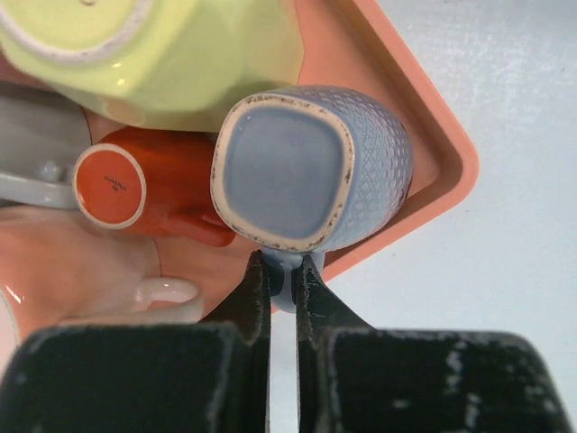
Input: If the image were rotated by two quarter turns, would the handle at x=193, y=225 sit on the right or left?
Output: right
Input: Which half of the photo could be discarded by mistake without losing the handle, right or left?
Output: right
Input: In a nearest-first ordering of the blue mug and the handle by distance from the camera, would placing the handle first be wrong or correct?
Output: wrong
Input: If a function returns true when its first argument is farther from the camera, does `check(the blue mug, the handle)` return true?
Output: no
